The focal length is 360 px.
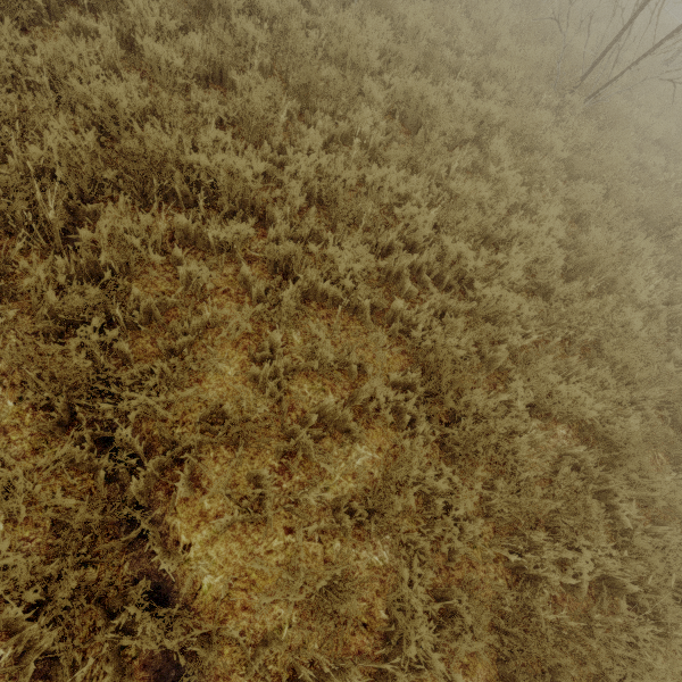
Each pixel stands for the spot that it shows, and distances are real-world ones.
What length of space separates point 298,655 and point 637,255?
6.95m

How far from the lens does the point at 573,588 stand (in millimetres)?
3154

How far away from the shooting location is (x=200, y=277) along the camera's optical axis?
129 inches

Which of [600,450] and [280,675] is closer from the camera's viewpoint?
[280,675]

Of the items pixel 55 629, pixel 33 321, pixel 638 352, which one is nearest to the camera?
pixel 55 629

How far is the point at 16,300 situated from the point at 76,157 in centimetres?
129

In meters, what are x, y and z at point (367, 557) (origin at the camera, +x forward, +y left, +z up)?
(2.85, -0.21, -1.72)

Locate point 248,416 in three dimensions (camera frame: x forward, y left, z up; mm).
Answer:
(2919, 745, -611)

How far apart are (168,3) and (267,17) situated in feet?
6.18

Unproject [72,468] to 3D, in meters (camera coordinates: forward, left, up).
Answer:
(2.50, 1.86, -0.89)

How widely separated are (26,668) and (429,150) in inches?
229

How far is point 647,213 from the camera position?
22.0 ft

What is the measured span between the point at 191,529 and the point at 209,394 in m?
1.01

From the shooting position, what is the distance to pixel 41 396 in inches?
95.0

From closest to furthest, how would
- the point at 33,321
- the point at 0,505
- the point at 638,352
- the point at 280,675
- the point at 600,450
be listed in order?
the point at 0,505, the point at 280,675, the point at 33,321, the point at 600,450, the point at 638,352

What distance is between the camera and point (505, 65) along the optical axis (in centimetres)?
692

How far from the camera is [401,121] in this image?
19.7 ft

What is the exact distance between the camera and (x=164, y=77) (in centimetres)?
433

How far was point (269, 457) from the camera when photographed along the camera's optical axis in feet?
9.74

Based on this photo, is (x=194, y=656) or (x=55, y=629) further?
(x=194, y=656)

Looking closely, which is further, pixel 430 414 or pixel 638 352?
pixel 638 352

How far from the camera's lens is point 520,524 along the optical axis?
3408mm

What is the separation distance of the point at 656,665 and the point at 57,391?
4.68 meters
